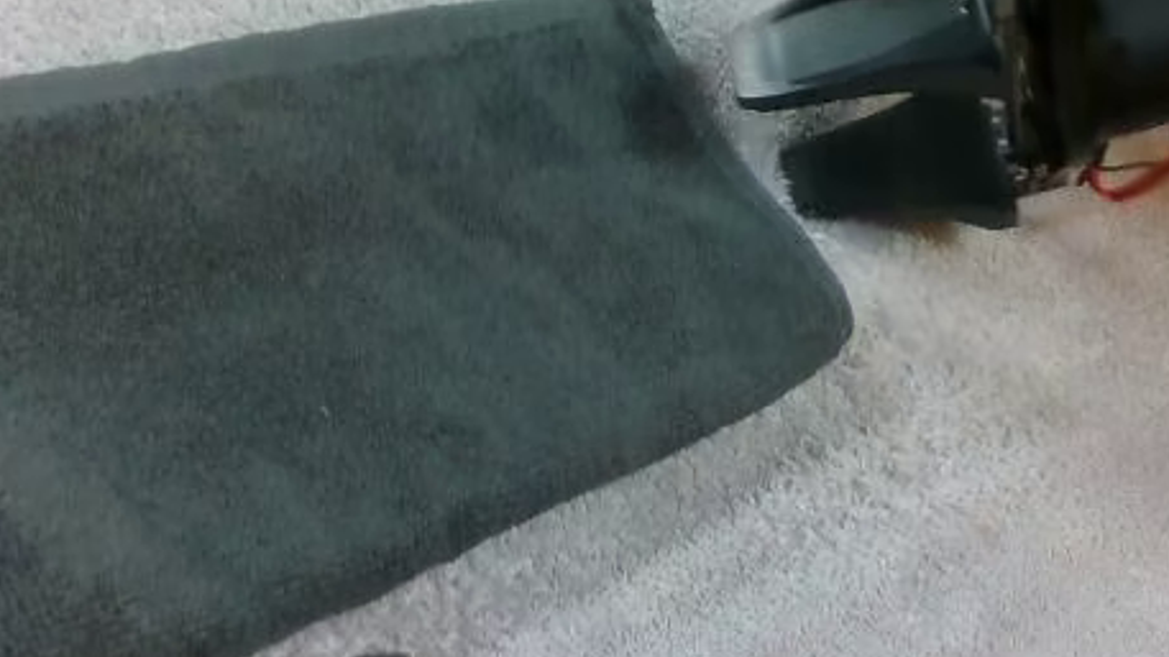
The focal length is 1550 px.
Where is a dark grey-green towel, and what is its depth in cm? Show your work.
Location: (272, 313)
Endpoints: (179, 55), (388, 585)
Span in pixels = √((388 - 179)² + (585 - 55)²) = 570 px
Real span ≈ 14.1 cm
Distance = focal length × real span / span in pixels = 1550 × 14.1 / 570 = 38.3 cm
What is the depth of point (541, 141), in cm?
43.2
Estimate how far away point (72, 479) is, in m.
0.33
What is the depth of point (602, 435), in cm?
40.1
